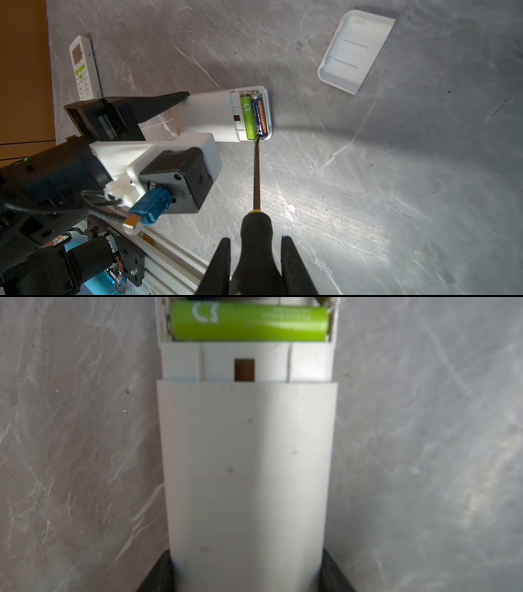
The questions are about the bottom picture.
Input: Give me a length estimate for the glossy green battery seen at x=249, y=324.
Output: The object referred to as the glossy green battery seen at x=249, y=324 is roughly 4.5 centimetres long.
Input: Where along the depth axis is the glossy green battery seen at x=249, y=324, counting from the camera?
Output: The depth of the glossy green battery seen at x=249, y=324 is 6.7 centimetres.
